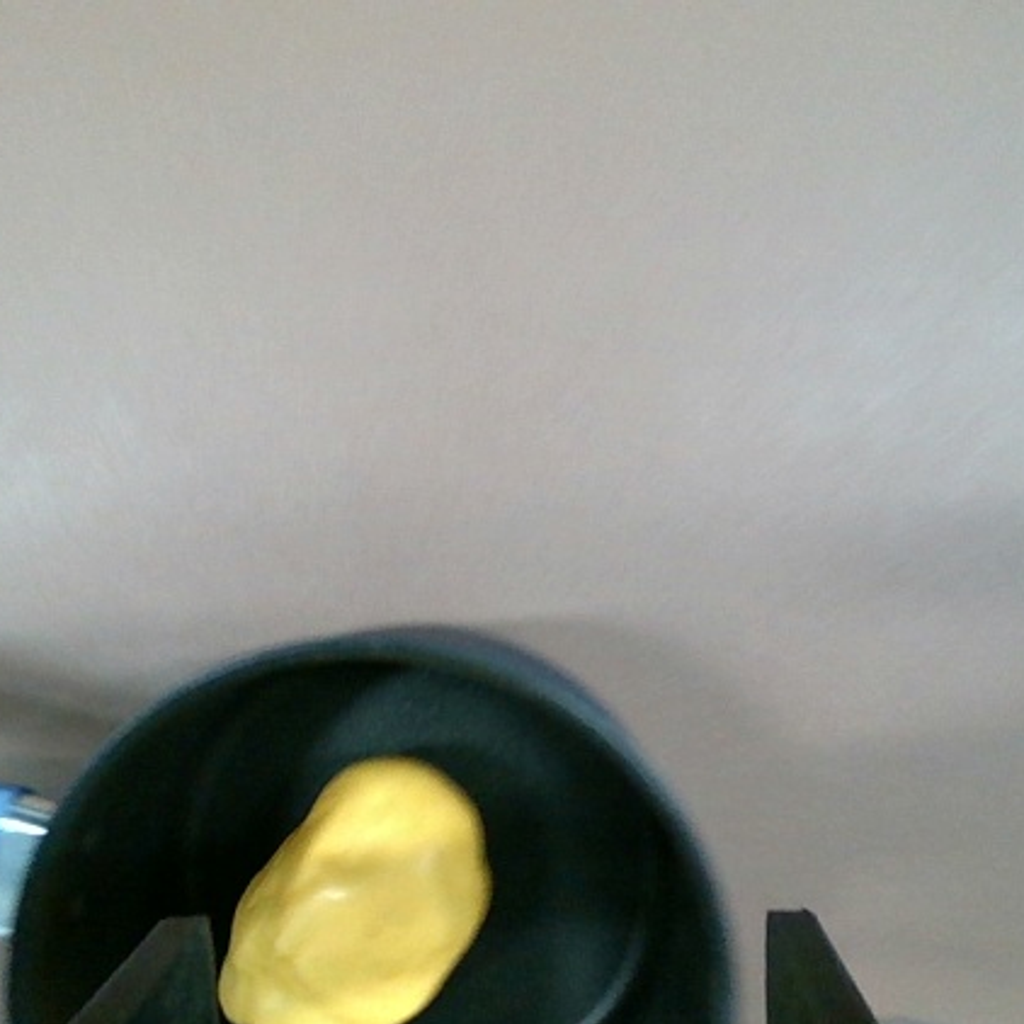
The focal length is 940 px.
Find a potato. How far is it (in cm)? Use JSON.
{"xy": [360, 908], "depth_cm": 23.4}
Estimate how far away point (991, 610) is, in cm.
28.6
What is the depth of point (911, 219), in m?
0.278
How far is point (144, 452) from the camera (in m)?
0.284
